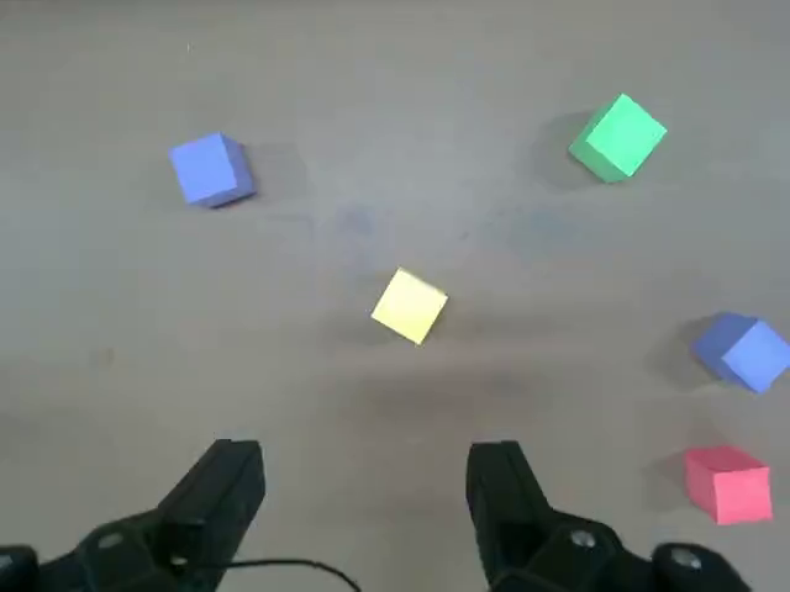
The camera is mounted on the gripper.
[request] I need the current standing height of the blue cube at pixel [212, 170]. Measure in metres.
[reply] Approx. 0.065 m.
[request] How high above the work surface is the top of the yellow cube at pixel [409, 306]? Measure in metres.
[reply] Approx. 0.058 m.
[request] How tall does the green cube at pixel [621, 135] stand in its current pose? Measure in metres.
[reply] Approx. 0.066 m.
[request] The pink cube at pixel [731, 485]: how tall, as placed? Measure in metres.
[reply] Approx. 0.061 m.
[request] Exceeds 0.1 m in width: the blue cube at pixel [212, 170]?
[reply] No.
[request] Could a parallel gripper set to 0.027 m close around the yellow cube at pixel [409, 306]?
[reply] No.
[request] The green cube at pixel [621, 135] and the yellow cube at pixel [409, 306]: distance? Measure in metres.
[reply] Approx. 0.282 m.
